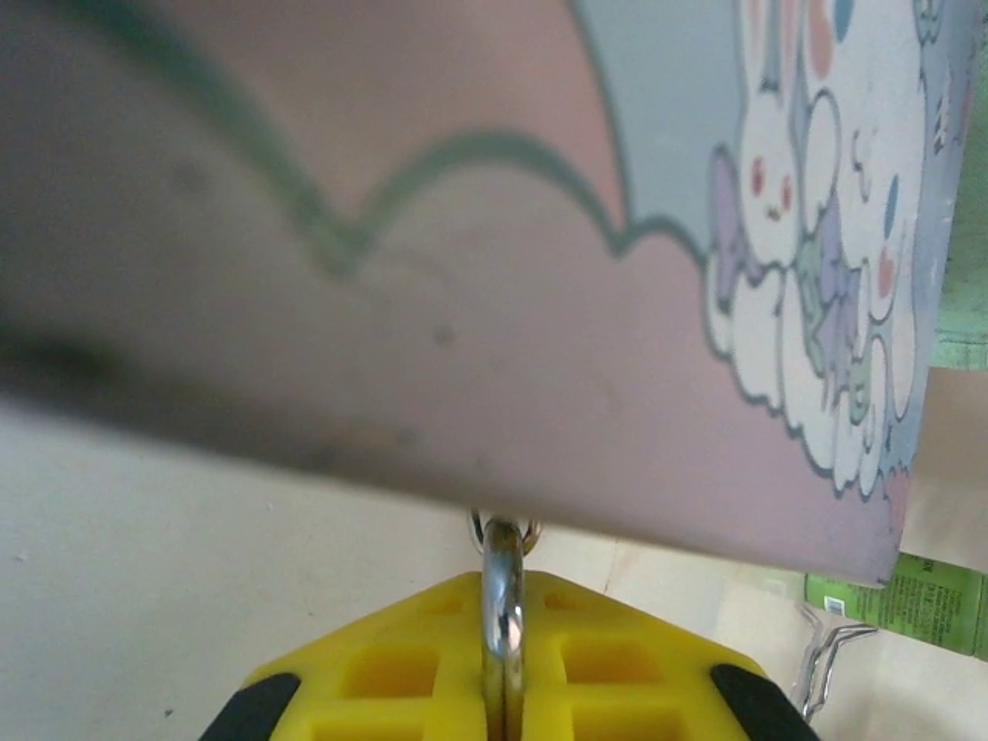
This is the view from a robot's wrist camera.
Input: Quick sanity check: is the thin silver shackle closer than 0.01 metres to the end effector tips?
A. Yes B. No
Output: B. No
